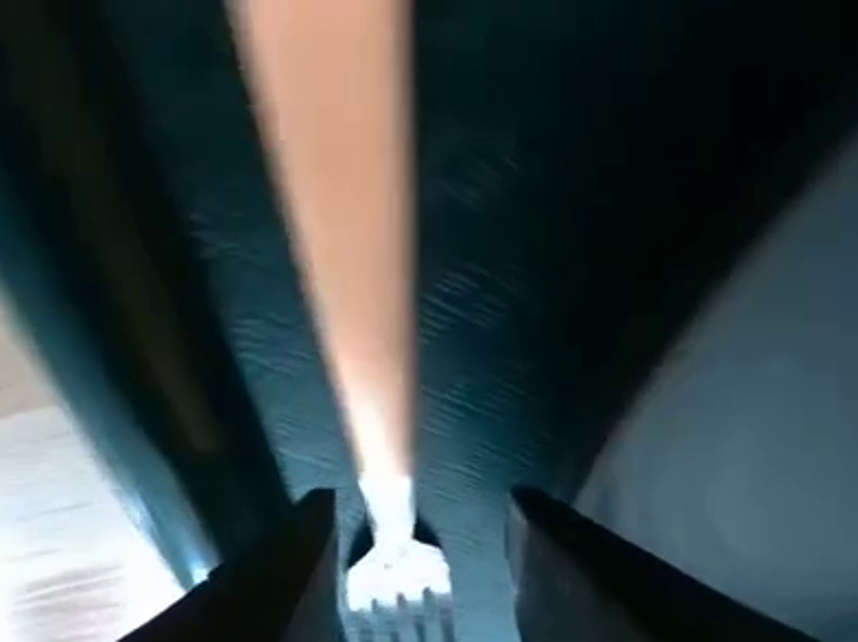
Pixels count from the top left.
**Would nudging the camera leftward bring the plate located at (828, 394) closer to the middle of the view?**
no

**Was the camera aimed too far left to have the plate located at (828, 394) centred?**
yes

